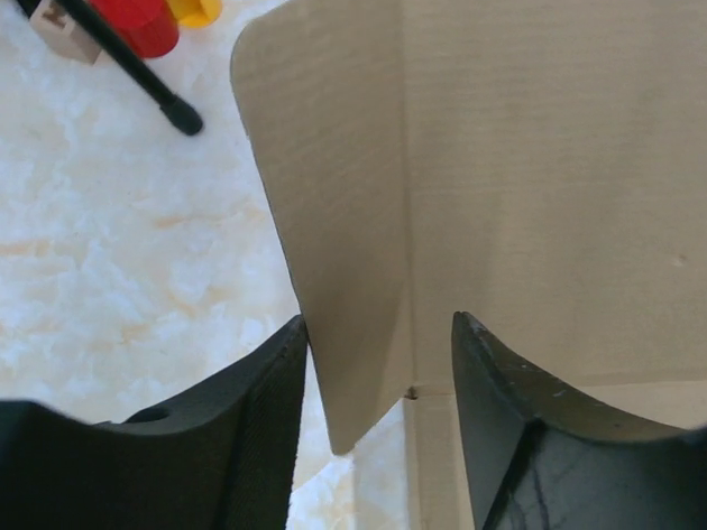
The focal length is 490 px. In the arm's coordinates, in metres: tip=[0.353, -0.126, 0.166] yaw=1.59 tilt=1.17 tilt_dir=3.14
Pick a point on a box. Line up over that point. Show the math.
Box: pixel (554, 159)
Going straight down, the gripper lands at: (378, 340)
Offset right in the image ≈ 0.052 m
Offset up in the image ≈ 0.048 m
Image right, in the arm's axes = (cos(yaw), sin(yaw)) = (cos(1.59), sin(1.59)) = (-0.019, 1.000)
Image up, in the arm's axes = (-sin(yaw), cos(yaw)) = (-1.000, -0.019)
Move = offset right · image right + offset up · image up = 0.052 · (-0.019, 1.000) + 0.048 · (-1.000, -0.019) = (-0.049, 0.051) m
New position = tip + move = (0.353, -0.126) + (-0.049, 0.051) = (0.304, -0.075) m
Distance to move = √((-0.049)² + 0.051²) = 0.071 m
Lined up already (within 0.02 m)? 0.071 ≥ 0.02, so no
